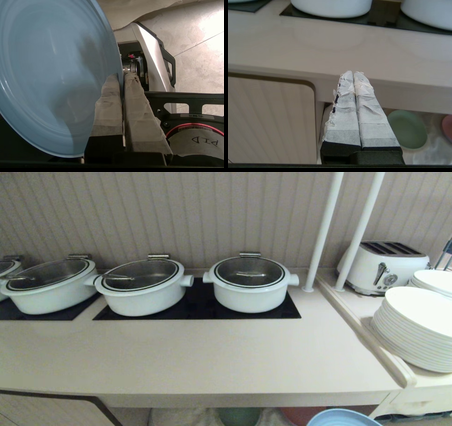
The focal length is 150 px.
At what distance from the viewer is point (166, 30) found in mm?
916

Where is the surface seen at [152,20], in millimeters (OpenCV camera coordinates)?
(249, -392, 930)

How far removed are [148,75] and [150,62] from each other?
7.1cm

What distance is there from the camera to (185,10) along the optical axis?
0.843 meters

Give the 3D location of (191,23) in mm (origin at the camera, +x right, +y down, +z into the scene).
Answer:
(448, -344, 853)

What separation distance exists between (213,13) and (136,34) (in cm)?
43.4

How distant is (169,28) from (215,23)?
0.229m

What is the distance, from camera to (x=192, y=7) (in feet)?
2.706

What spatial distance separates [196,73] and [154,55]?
352 millimetres

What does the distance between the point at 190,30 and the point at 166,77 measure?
1.108ft

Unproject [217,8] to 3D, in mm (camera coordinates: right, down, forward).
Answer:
(550, -394, 783)

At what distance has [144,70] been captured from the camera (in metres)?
0.803

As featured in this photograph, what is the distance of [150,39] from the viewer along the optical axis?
0.749 meters

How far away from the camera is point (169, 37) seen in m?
0.924

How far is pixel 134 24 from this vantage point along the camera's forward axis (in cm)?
74.1

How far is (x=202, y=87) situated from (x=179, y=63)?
8.26 inches

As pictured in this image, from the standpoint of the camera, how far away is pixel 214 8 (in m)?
0.787

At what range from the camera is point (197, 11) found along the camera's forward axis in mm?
821
